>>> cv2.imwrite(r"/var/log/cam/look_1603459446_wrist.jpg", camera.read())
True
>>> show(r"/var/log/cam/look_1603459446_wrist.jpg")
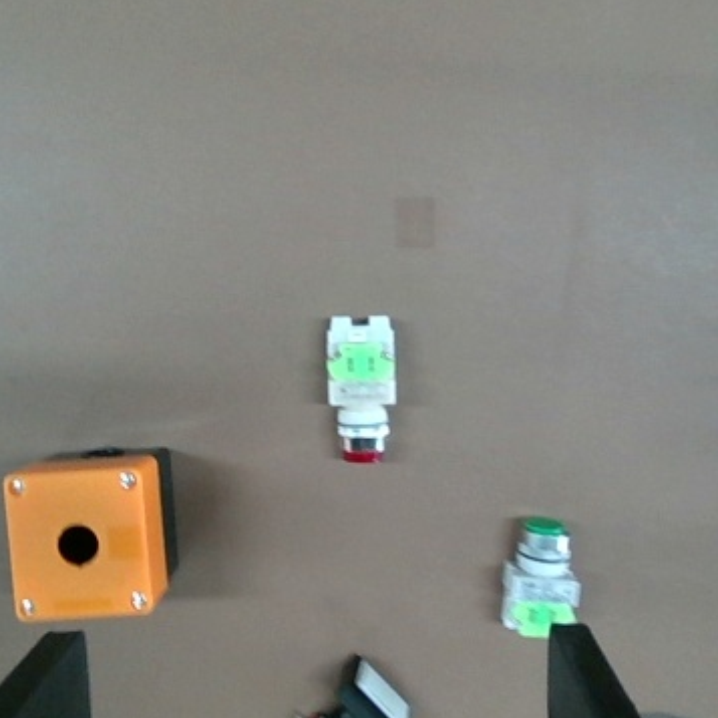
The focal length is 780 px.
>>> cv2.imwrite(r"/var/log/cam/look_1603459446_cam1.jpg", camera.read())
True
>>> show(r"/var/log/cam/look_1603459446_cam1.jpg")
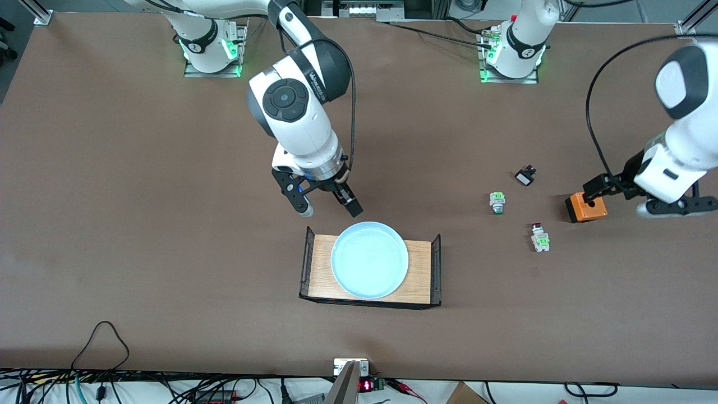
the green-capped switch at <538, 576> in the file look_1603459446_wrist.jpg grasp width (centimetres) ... 4.2
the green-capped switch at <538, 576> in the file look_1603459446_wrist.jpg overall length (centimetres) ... 6.8
